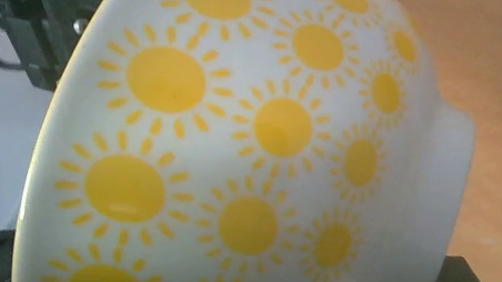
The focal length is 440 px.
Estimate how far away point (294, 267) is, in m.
0.063
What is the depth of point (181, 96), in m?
0.060
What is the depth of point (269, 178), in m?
0.061
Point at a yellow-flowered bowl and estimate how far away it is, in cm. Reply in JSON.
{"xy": [249, 171], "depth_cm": 6.1}
